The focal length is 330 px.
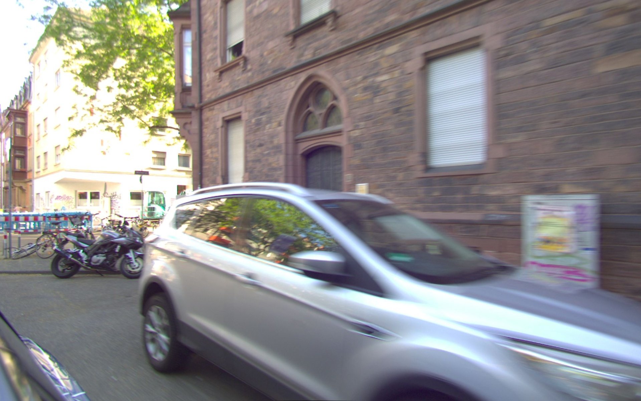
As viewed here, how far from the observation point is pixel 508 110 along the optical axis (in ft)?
16.7

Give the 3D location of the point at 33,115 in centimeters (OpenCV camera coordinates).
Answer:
(-2621, -753, 3091)

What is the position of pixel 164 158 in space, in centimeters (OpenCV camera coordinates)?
(-1244, -328, 2747)

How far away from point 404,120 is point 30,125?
130ft

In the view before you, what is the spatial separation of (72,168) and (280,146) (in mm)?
21658

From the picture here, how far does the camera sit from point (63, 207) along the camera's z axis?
2503 cm

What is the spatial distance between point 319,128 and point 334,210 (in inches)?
250

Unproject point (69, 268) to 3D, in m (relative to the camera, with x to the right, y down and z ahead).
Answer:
(-5.48, 1.49, 7.42)

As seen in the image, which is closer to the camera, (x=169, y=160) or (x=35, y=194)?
(x=169, y=160)

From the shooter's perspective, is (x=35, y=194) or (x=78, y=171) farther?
(x=35, y=194)

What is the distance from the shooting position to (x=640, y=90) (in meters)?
4.12

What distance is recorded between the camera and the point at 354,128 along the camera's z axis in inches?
275

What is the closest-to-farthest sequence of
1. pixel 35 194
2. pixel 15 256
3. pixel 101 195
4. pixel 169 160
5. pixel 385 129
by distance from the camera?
pixel 385 129
pixel 15 256
pixel 101 195
pixel 169 160
pixel 35 194

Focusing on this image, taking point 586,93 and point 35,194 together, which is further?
point 35,194

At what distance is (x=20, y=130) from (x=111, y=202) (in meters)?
21.5

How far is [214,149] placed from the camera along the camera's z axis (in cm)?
1053

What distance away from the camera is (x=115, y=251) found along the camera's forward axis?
7267mm

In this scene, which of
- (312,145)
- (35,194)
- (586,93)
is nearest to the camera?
(586,93)

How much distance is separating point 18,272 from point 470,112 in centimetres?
1021

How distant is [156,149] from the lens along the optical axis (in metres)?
27.0

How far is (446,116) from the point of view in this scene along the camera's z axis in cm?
592

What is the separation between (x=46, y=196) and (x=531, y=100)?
3357 centimetres

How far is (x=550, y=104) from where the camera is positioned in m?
4.76
